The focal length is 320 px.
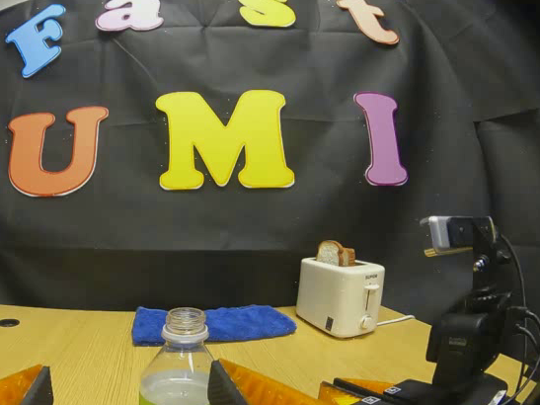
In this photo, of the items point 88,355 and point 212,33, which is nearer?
point 88,355

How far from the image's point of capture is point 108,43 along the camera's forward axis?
2.541ft

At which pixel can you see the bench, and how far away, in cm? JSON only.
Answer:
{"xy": [76, 352], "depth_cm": 38.7}

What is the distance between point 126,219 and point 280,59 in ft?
2.183

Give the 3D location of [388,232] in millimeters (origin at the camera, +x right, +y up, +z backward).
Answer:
(344, -79, -851)

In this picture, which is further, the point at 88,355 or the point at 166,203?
the point at 166,203

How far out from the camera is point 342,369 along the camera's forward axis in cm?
43.0

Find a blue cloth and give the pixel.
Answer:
(212, 324)

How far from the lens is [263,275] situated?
2.410 feet

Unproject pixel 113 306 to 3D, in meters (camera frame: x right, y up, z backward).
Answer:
(-0.361, -0.286, -0.646)

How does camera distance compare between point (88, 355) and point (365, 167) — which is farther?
point (365, 167)

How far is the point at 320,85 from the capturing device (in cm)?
85.6

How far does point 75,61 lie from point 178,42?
12.41 inches

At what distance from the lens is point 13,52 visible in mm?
691

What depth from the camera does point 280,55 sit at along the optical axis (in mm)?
847

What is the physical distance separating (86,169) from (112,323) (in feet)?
1.400

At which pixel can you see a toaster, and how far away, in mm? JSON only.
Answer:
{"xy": [339, 297], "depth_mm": 574}

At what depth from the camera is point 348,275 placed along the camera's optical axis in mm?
570

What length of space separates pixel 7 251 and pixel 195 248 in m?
0.484

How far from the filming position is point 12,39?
70.3 centimetres
